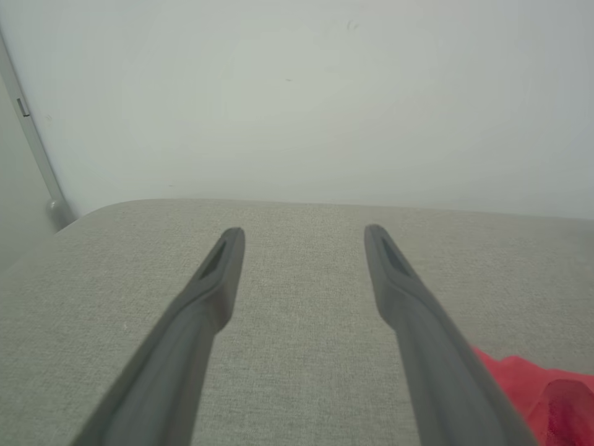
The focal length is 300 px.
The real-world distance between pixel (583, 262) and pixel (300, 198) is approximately 492 mm.
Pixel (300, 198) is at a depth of 674 mm.
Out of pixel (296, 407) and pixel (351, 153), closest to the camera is pixel (296, 407).
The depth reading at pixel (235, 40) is 533 mm.
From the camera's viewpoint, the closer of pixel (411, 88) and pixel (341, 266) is pixel (341, 266).
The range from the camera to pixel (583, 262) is 327 mm.
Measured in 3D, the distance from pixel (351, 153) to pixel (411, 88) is 164 mm.
